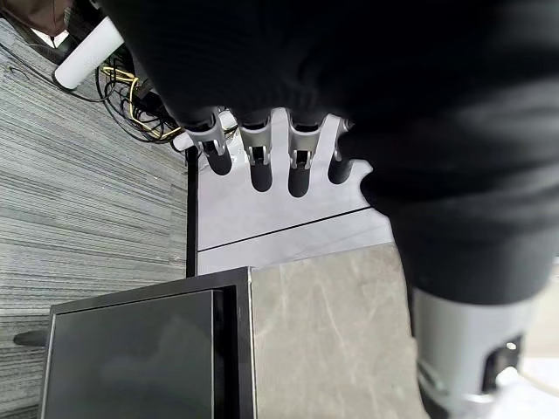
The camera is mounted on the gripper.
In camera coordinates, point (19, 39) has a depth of 58.8 centimetres.
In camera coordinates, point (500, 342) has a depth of 8.6 centimetres.
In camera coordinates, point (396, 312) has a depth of 19.0 centimetres.
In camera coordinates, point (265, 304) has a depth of 25.5 centimetres.
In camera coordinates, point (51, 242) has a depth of 58.4 centimetres.
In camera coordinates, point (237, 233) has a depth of 80.5 centimetres.
